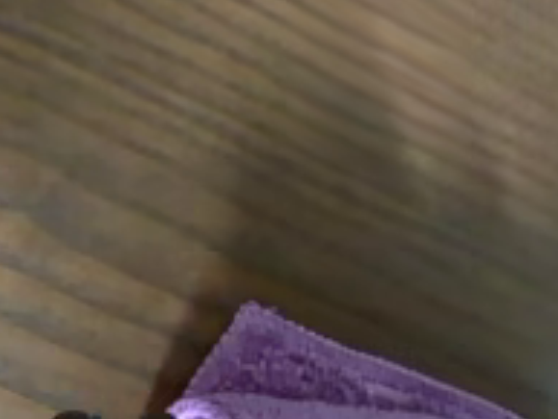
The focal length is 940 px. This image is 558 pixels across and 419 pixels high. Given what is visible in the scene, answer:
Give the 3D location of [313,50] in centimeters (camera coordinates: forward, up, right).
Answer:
(21.0, 3.5, 0.7)

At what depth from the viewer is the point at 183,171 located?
201 mm

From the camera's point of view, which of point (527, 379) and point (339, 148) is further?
point (527, 379)

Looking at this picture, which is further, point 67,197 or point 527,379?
point 527,379

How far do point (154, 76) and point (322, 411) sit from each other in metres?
0.088

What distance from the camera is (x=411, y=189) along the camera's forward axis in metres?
0.233

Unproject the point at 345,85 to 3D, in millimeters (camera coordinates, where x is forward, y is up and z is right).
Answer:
(216, 28, 14)

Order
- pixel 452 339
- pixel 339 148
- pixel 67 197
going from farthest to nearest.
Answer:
pixel 452 339 > pixel 339 148 > pixel 67 197

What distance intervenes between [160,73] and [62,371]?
0.066 metres

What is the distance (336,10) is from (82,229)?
0.243 feet

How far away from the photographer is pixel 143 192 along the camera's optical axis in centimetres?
19.7

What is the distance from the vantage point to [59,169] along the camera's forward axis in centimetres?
18.6

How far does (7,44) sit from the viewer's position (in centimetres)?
17.4

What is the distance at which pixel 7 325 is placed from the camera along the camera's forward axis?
0.618 feet

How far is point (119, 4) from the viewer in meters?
0.184

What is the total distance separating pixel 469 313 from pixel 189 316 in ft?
0.260

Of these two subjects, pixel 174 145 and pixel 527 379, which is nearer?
pixel 174 145

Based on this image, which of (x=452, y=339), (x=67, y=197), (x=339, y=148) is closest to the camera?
(x=67, y=197)

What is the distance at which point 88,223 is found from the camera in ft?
0.630

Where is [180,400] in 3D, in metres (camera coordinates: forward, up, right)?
(0.211, -0.042, -0.023)

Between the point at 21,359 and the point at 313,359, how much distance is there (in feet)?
0.225

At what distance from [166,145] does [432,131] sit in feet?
0.227

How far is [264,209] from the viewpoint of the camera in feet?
0.700
